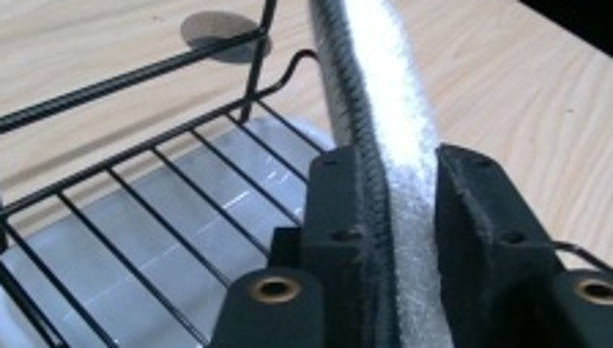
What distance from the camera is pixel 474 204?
85 mm

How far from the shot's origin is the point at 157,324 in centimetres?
18.1

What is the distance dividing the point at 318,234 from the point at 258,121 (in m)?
0.173

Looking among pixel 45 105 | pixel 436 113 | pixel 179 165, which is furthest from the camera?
pixel 436 113

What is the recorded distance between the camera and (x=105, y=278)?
0.611 ft

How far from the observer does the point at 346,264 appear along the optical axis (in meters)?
0.079

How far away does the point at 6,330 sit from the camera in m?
0.167

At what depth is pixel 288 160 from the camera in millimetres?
243

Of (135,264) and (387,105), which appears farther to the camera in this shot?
(135,264)

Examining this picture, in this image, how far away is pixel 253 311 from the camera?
2.70 inches

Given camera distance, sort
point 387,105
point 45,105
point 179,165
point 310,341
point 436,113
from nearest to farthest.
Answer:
point 310,341, point 387,105, point 45,105, point 179,165, point 436,113

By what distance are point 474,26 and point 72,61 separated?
0.269 metres

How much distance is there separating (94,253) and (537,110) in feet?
0.901

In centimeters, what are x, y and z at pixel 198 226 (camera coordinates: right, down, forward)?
(-3.7, 1.8, 21.0)

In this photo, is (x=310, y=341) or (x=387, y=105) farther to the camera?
(x=387, y=105)

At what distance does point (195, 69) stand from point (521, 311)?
0.815ft

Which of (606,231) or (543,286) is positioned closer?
(543,286)

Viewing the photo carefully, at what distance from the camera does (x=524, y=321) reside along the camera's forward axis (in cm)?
7.6

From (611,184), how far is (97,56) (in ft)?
0.923

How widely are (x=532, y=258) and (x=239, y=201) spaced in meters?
0.157

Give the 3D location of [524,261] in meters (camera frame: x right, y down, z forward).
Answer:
(0.028, 0.011, 0.075)

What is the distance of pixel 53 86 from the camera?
268 millimetres

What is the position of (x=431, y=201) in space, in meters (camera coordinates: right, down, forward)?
(0.023, 0.005, 0.107)
